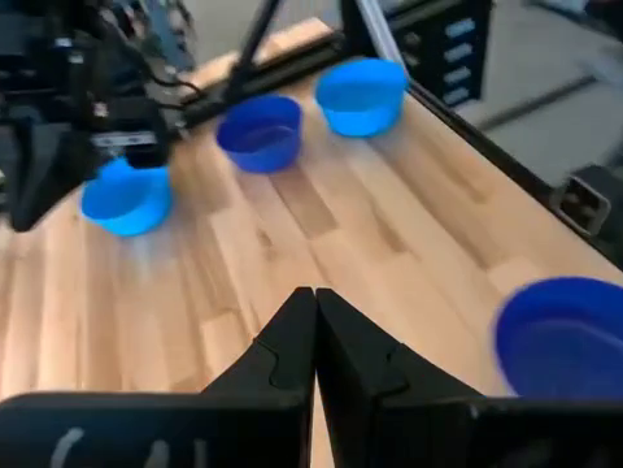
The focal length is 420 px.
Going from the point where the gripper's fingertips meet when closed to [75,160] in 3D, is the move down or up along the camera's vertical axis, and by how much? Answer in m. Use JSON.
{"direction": "up", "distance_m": 0.076}

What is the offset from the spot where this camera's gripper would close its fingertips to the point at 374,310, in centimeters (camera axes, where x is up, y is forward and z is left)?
(-5.0, 28.5, -5.5)

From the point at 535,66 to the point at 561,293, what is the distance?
196.5cm

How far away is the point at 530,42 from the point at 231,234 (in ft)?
7.088

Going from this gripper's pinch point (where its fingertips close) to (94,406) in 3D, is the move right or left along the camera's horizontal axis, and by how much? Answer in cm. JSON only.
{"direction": "left", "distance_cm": 2.0}

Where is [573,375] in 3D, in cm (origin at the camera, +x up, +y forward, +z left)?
(-10.5, 32.5, -19.4)

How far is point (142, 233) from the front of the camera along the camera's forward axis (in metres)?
0.523

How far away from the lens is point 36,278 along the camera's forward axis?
0.510 meters

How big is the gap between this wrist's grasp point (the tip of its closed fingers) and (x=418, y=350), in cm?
27.9

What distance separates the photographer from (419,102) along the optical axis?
1.899 feet

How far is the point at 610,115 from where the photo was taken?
1661mm

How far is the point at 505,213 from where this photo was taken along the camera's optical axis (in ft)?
1.427

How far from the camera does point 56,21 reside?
0.998 ft

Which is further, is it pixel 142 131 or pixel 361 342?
pixel 142 131

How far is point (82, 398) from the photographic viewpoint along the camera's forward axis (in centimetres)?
3.3

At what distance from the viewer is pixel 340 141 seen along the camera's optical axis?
1.833 ft

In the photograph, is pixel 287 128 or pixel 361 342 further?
pixel 287 128

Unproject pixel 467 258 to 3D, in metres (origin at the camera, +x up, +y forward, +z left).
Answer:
(-0.023, 0.411, -0.148)

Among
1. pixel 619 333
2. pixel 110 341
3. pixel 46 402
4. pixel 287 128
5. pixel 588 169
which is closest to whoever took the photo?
pixel 46 402

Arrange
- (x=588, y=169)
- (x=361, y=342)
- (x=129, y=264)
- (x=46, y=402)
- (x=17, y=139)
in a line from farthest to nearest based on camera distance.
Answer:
(x=129, y=264) > (x=588, y=169) > (x=17, y=139) > (x=361, y=342) > (x=46, y=402)

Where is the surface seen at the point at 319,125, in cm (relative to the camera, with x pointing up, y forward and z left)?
(15.1, 59.0, -1.0)

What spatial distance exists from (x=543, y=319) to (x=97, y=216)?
19.30 inches

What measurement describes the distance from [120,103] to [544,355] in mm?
379

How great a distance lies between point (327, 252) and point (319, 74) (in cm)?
35.3

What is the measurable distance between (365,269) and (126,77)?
16.22 inches

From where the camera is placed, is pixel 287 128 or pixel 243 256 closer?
pixel 243 256

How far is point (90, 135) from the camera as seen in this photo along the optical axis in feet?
1.038
